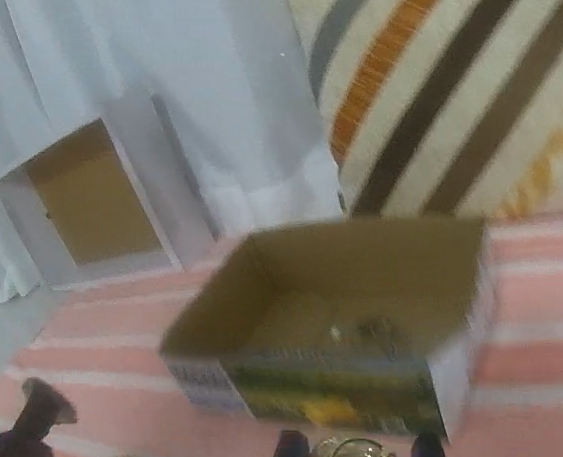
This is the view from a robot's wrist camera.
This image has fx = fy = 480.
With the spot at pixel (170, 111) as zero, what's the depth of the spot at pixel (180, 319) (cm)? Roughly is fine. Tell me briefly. -32 centimeters, approximately.
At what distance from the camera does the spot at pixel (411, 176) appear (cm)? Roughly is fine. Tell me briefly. I'd estimate 60 centimeters.
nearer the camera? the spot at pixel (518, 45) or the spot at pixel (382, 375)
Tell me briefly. It looks like the spot at pixel (382, 375) is nearer.
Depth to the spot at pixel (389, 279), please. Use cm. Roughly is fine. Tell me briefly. It's 51 centimeters away.
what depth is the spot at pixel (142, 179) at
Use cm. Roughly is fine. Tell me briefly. Its depth is about 75 centimeters.
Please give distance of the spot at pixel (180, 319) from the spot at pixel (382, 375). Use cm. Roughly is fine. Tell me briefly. They're about 24 centimeters apart.
